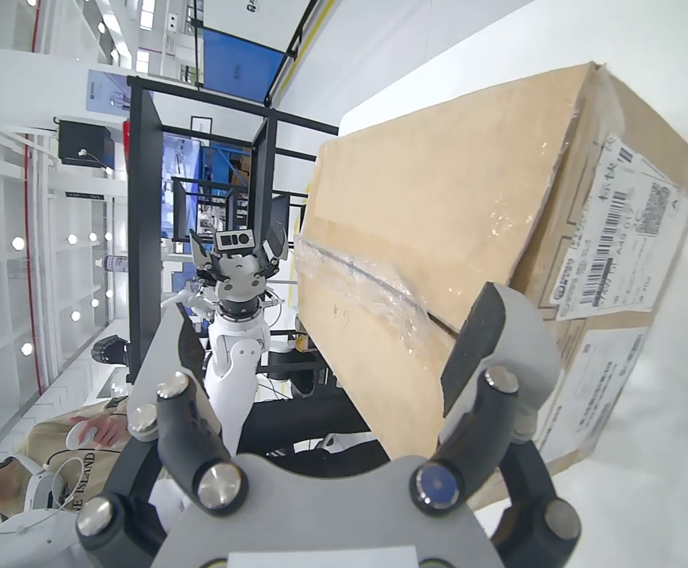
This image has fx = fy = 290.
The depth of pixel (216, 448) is 0.067m.
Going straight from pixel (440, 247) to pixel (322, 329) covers 0.203m.
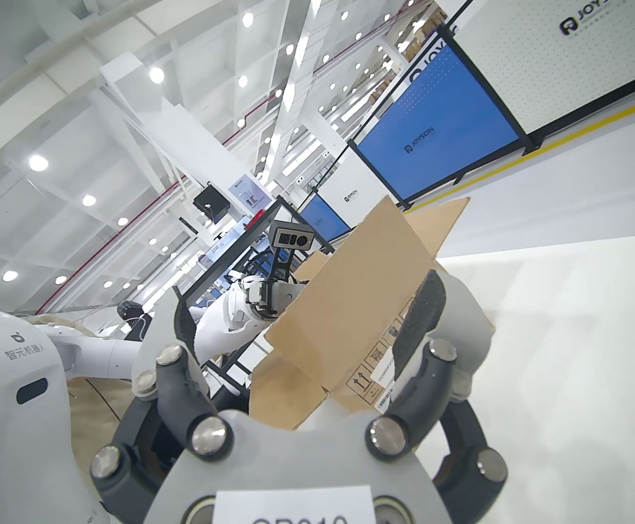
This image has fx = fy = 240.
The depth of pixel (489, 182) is 2.058m.
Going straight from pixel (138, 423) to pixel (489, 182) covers 2.696m.
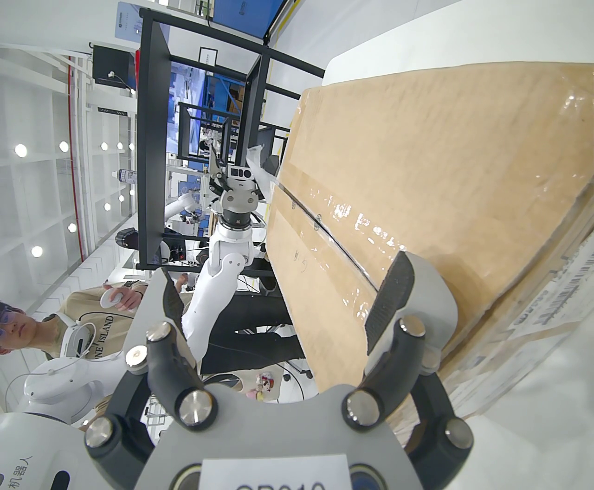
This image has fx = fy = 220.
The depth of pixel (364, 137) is 0.150m.
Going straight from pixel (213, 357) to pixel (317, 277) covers 0.868m.
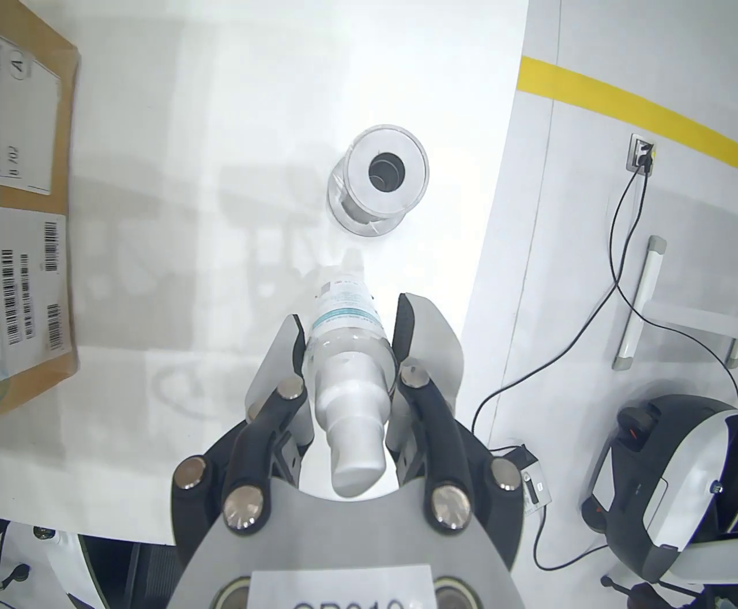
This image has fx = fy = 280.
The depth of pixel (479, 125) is 0.206m.
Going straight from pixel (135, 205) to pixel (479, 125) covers 0.260m.
